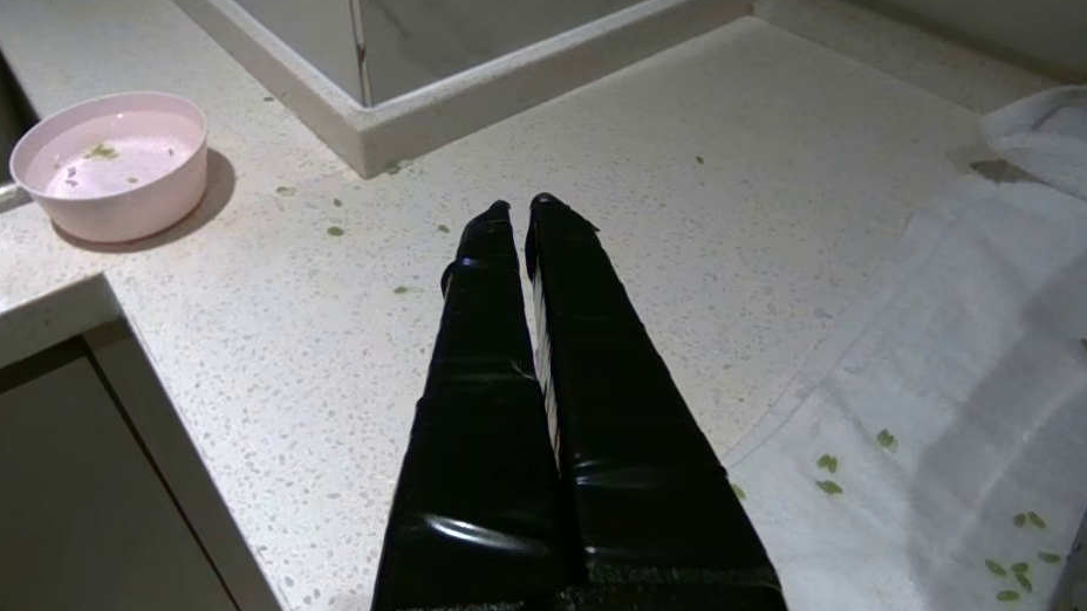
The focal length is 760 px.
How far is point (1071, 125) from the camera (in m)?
0.469
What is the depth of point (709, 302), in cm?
43.3
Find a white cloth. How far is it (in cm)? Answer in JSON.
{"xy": [951, 363], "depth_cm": 39.1}
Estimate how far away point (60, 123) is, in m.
0.513
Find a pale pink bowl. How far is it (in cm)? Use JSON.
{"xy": [108, 160], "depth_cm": 54.1}
